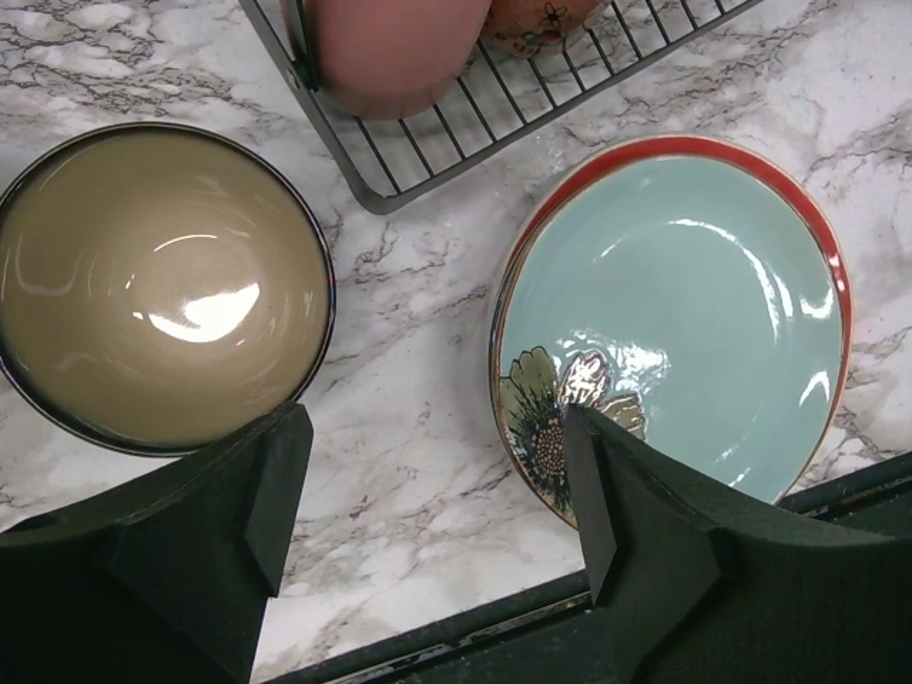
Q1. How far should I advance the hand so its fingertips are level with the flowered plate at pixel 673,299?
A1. 124 millimetres

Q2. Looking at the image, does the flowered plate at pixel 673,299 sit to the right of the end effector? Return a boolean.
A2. true

